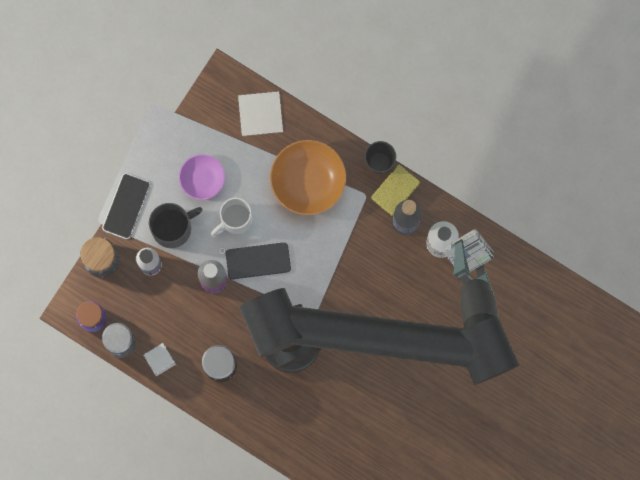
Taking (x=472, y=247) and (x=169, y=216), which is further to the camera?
(x=169, y=216)

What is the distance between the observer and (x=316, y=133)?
5504 millimetres

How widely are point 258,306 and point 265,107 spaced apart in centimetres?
80.6

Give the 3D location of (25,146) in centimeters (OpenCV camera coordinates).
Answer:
(-77.7, -24.7, 639.2)

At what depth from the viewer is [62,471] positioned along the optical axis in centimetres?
627.2

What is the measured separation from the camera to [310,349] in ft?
17.143

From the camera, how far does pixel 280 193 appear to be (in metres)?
5.457

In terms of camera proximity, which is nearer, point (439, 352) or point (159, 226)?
point (439, 352)

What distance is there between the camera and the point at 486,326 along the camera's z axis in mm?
4869

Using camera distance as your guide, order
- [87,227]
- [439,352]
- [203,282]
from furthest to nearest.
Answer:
[87,227], [203,282], [439,352]

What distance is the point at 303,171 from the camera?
5.485 m

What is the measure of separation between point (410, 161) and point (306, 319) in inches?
63.30

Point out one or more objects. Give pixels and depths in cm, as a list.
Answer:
- bowl [308,177]: 548.3 cm
- tile [260,113]: 550.6 cm

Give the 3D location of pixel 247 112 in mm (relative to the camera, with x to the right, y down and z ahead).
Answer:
(-165, -290, 5506)

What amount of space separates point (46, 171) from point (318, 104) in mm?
739

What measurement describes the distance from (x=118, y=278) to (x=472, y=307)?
36.09 inches

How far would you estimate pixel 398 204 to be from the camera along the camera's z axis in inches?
210.05

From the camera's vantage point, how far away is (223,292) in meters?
5.453
